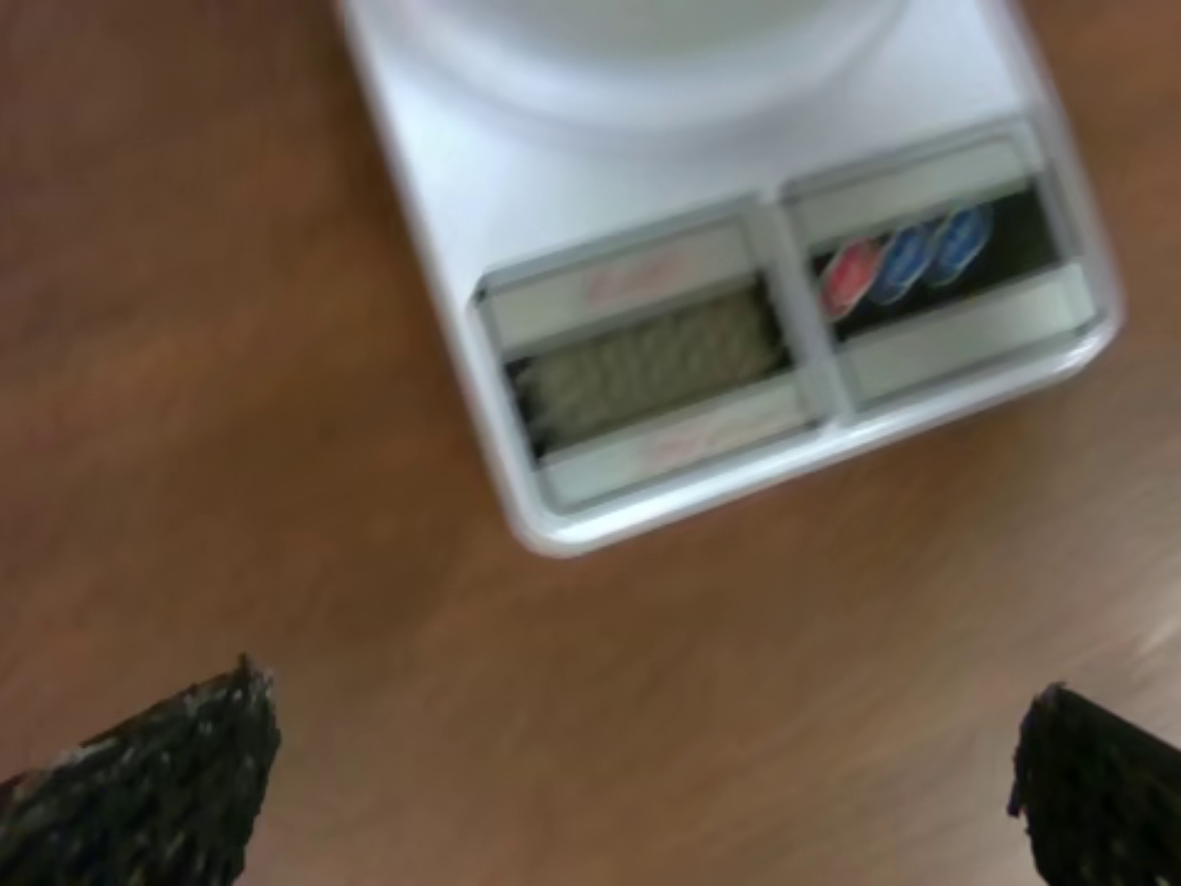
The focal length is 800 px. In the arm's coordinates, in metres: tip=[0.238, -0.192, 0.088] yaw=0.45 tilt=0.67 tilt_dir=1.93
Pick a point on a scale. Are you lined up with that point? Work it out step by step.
Scale: at (754, 225)
Spot straight below the gripper: (623, 673)
Offset right in the picture ≈ 0.027 m
Offset up in the picture ≈ 0.105 m
Picture right, in the arm's axes = (cos(yaw), sin(yaw)) = (cos(0.45), sin(0.45)) = (0.900, 0.435)
Picture up, in the arm's axes = (-sin(yaw), cos(yaw)) = (-0.435, 0.900)
Move = offset right × picture right + offset up × picture up = 0.027 × (0.900, 0.435) + 0.105 × (-0.435, 0.900) = (-0.021, 0.106) m
New position = tip + move = (0.238, -0.192) + (-0.021, 0.106) = (0.217, -0.086) m
Length of the move = √((-0.021)² + 0.106²) = 0.108 m
Lined up (within 0.02 m)? 0.108 ≥ 0.02, so no
